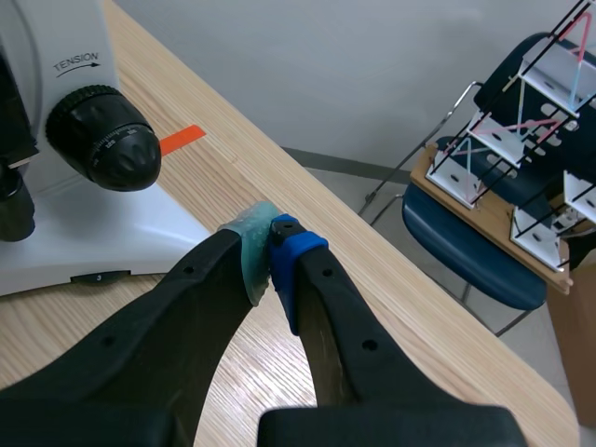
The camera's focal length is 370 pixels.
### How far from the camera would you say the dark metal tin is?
dark metal tin not found

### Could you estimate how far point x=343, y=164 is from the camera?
~153.1cm

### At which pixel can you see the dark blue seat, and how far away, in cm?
x=475, y=246, 95.2cm

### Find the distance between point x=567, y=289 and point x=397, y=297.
~80.1cm

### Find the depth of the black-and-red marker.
not in frame

